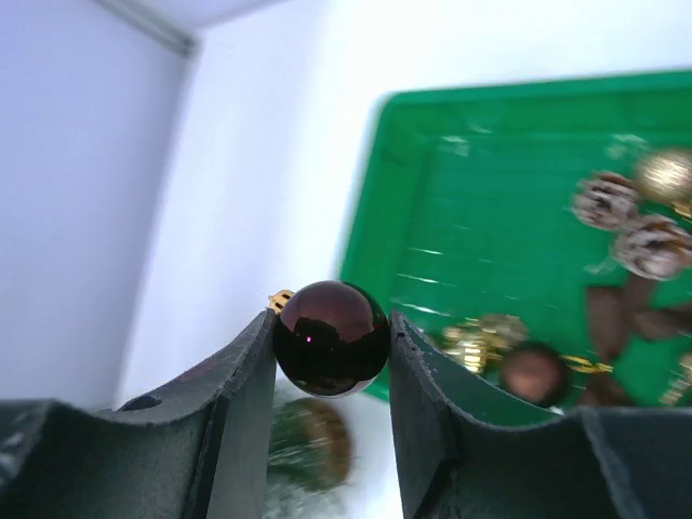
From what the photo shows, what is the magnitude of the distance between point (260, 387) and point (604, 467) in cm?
6.4

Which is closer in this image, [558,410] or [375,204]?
[558,410]

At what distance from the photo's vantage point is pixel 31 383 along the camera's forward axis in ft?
1.986

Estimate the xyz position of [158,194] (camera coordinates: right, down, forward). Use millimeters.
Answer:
(-324, -119, 728)

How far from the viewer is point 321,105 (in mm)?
498

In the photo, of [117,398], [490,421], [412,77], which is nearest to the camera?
[490,421]

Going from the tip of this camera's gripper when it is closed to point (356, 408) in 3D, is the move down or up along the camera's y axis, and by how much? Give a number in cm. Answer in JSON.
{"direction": "down", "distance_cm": 11.5}

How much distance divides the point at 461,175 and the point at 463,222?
1.70 inches

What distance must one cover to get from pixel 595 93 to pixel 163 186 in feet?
1.966

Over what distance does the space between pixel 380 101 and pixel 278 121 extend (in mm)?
151

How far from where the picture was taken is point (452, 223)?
1.224ft

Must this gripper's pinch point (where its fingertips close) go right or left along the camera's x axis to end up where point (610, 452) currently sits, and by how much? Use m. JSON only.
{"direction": "right", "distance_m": 0.024}

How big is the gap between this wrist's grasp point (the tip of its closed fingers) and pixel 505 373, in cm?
19.2

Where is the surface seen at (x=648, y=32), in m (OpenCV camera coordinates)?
(0.226, -0.172, 0.313)

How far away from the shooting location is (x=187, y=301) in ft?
1.886

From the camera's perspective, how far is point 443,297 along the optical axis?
36.5 centimetres

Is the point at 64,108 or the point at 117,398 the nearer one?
the point at 64,108

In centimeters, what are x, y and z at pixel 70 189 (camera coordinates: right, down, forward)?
(-40.7, -10.9, 62.0)

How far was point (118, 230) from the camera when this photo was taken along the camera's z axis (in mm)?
680

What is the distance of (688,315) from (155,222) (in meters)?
0.721

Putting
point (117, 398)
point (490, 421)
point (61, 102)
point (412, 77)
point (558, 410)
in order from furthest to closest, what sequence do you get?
point (117, 398) → point (61, 102) → point (412, 77) → point (558, 410) → point (490, 421)

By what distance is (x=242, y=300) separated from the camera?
0.513 m

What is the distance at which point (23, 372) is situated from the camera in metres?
0.596

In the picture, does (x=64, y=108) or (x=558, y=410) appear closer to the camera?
(x=558, y=410)

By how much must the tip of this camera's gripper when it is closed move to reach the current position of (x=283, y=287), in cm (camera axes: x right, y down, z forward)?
(-6.6, 0.7, 32.9)

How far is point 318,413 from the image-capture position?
39.8 cm

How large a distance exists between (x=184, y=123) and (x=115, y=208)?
174 mm
